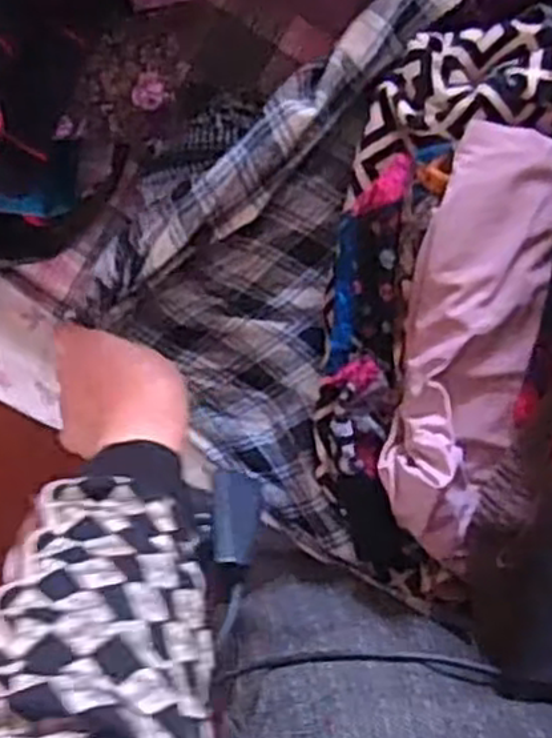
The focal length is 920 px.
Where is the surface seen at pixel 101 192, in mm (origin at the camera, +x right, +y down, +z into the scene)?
(-122, -123, 651)

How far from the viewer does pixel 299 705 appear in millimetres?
483

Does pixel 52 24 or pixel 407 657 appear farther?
pixel 407 657

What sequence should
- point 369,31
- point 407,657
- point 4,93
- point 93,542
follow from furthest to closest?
point 369,31
point 407,657
point 4,93
point 93,542

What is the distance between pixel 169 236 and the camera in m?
0.598

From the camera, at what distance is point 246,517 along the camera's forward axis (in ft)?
1.611

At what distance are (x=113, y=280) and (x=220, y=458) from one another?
0.147 m

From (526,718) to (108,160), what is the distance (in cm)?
42.2

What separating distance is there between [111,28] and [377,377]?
262mm

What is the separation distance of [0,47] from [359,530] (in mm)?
373

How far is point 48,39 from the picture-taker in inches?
18.45

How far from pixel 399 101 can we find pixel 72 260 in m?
0.251

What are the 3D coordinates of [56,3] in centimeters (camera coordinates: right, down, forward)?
(-10.8, -17.9, 46.4)

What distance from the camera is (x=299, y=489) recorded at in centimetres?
66.2

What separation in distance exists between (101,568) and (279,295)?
33.2 centimetres

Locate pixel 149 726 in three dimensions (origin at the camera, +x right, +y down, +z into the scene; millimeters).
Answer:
(-42, 118, 296)

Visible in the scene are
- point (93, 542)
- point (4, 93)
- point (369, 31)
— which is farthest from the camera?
point (369, 31)

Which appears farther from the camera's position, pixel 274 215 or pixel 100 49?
pixel 274 215

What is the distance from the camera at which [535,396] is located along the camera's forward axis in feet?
1.851

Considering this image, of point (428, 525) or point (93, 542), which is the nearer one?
point (93, 542)

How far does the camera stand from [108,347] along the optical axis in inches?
23.29

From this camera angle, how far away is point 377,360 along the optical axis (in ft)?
2.001

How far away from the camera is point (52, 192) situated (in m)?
0.534
